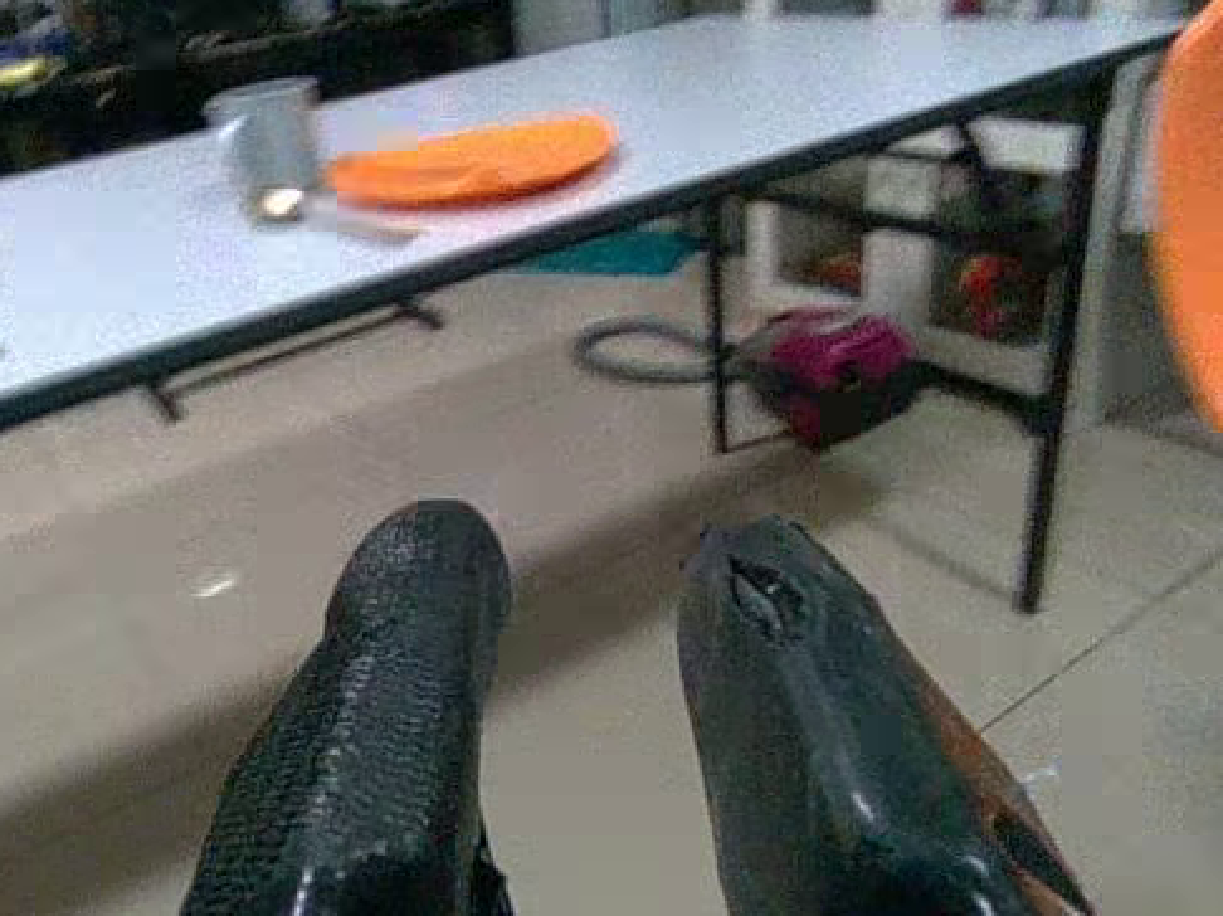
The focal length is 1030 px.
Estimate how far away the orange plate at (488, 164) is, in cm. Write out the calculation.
Real size ≈ 21.4 cm
Opposite edges: (332, 187), (616, 146)
Size in pixels = √((616 − 332)² + (187 − 146)²) = 287 px
Distance = focal length × real size ÷ size in pixels = 1030 × 21.4 ÷ 287 = 76.8 cm
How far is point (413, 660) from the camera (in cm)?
6.9
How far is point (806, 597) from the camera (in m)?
0.074
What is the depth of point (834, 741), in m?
0.064
